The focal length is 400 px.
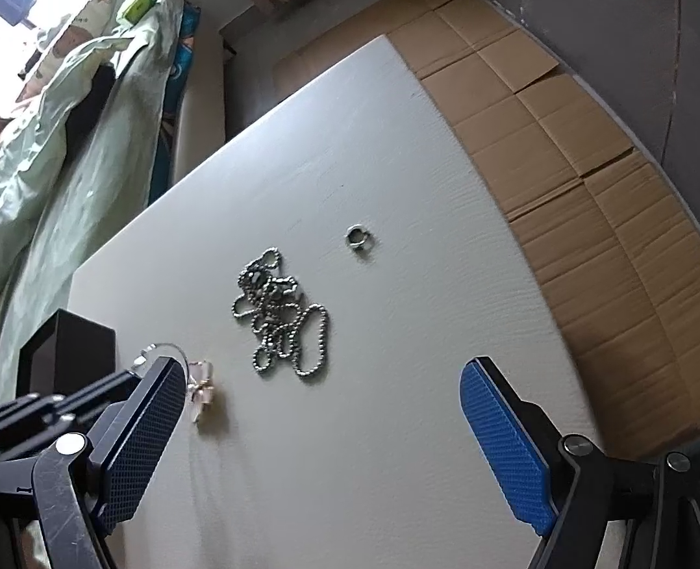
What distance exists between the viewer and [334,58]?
1.031m

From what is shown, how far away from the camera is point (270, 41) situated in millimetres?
1285

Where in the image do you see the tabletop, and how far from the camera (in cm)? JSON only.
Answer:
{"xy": [378, 458], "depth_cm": 15.9}

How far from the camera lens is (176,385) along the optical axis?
0.102 meters

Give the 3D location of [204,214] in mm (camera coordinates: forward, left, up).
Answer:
(290, 112, 53)

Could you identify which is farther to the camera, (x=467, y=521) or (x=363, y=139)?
(x=363, y=139)

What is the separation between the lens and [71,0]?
1364 mm

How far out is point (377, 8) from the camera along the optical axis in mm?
1033

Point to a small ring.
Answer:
(357, 238)

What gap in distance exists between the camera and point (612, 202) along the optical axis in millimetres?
526

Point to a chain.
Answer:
[281, 322]

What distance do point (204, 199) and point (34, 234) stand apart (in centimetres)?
61.0

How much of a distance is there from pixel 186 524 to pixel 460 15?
3.678 ft

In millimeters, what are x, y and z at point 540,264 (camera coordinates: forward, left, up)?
(565, -293, 26)

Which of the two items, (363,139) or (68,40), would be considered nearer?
(363,139)

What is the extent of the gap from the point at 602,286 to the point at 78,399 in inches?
24.05

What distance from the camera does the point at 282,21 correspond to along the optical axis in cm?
131.3

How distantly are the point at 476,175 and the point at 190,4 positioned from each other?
1563 mm

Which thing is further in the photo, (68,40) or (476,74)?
(68,40)

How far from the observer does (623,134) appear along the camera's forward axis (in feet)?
1.773
